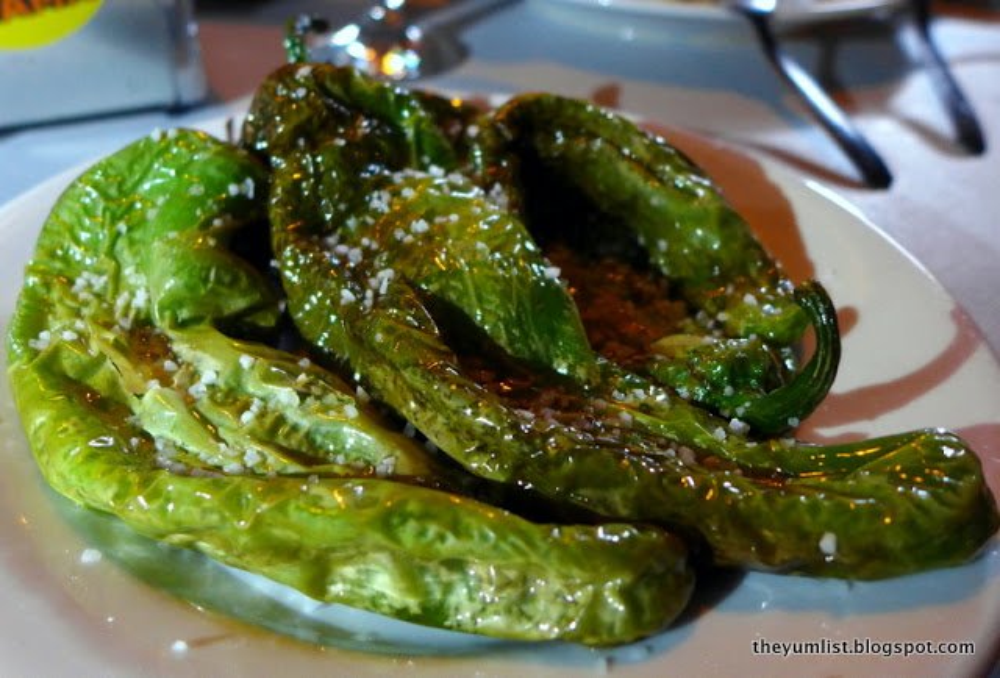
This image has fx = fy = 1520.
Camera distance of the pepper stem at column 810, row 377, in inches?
Roughly 11.1 in from the viewpoint.

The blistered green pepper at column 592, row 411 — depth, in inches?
The depth is 11.2 in.

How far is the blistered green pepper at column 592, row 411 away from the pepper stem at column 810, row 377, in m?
They're about 0.041 m apart.

